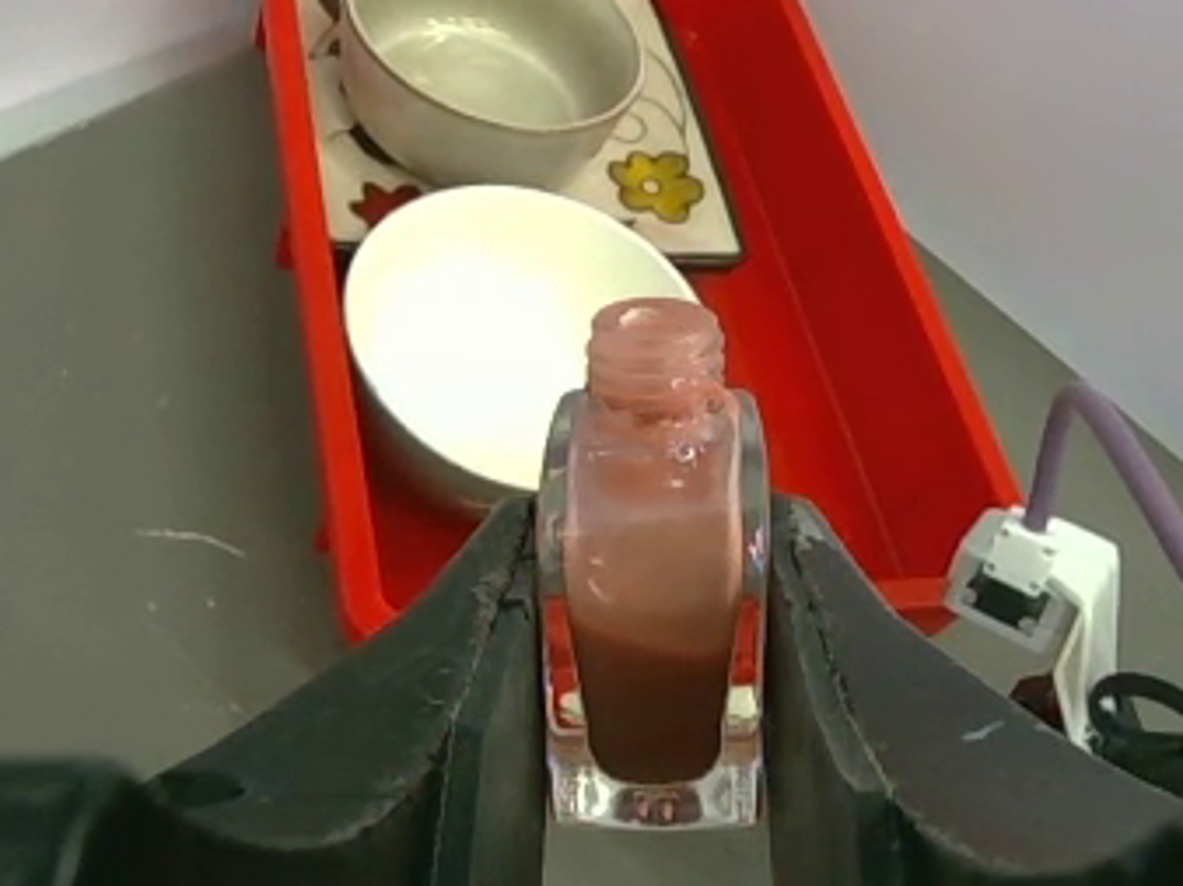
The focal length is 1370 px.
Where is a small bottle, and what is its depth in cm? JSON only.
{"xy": [656, 474], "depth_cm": 11.8}
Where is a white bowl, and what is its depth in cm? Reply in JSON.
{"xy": [477, 285], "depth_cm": 59.4}
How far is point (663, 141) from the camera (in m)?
0.718
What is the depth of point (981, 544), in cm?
42.7
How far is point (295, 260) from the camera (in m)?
0.535
